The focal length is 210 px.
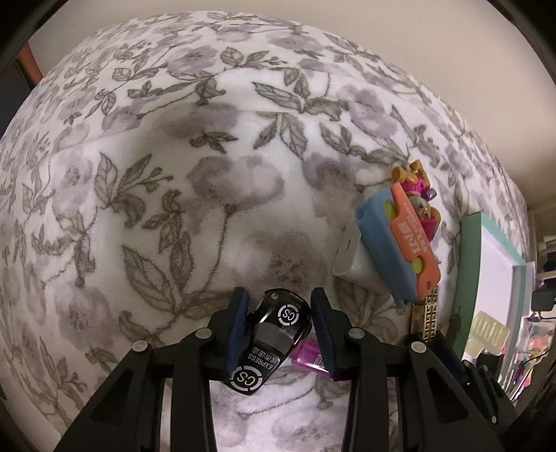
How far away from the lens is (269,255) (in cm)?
13.9

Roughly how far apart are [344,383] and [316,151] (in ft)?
0.599

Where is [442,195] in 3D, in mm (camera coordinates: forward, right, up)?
(176, 178, 46)

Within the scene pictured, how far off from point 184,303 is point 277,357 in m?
0.068

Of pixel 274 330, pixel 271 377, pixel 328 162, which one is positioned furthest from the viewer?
pixel 328 162

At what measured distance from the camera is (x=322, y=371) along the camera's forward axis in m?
0.119

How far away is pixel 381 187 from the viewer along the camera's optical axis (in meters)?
0.163

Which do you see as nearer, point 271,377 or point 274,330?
point 274,330

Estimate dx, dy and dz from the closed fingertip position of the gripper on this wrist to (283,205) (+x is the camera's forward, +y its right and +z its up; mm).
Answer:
(16, 5, 58)

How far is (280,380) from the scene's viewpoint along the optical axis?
0.124 m

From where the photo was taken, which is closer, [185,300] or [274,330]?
[274,330]

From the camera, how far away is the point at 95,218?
12.2 centimetres

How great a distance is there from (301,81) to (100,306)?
267 mm

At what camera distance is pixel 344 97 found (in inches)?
6.92

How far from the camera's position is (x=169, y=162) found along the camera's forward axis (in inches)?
5.51

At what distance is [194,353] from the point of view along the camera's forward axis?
0.065m

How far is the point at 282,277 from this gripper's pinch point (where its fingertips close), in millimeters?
12

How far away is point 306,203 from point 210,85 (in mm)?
149

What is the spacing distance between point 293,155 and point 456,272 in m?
0.202

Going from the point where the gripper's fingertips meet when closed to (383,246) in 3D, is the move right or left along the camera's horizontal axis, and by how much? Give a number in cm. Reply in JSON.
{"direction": "right", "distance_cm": 5.8}

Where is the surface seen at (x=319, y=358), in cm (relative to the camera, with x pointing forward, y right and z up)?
(12.1, 2.7, -7.7)

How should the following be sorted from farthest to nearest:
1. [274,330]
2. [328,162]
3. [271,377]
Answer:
[328,162]
[271,377]
[274,330]

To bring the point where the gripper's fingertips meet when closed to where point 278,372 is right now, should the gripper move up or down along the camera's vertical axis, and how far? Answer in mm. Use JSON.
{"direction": "down", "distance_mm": 56}

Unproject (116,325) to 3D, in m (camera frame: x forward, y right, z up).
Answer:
(0.112, -0.115, -0.062)

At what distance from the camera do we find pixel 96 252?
11.8 cm

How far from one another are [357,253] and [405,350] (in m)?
0.064

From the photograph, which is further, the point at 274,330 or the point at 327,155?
the point at 327,155
